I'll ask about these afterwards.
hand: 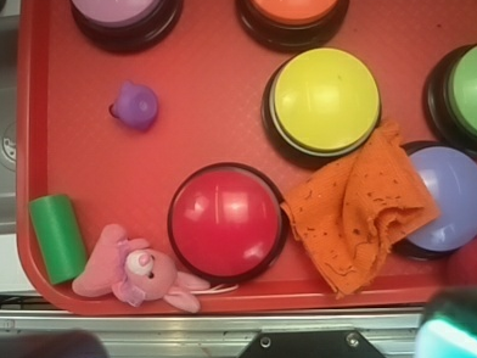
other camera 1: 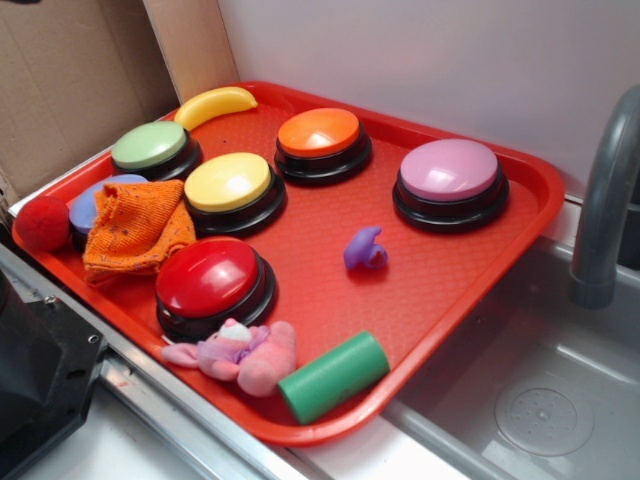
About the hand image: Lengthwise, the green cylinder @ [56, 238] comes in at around 6 cm.
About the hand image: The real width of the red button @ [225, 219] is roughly 8 cm.
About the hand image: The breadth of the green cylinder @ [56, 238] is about 3 cm.
